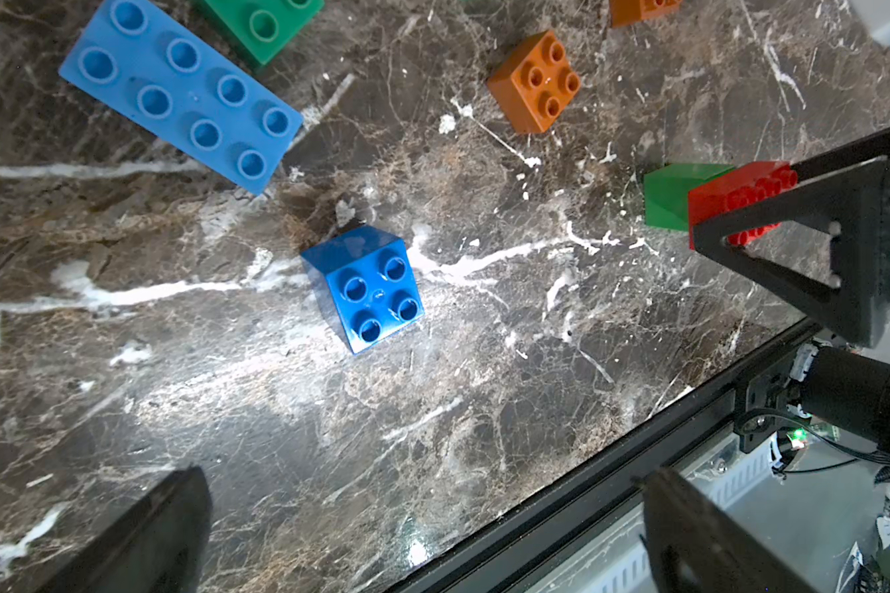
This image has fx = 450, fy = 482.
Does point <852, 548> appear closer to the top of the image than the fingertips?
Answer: no
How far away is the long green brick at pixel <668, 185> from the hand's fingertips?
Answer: around 245 mm
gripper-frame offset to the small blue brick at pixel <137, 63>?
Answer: left by 86 mm, up by 72 mm and forward by 80 mm
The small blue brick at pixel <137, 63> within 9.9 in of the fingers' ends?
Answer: yes
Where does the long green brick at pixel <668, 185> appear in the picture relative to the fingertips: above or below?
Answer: above
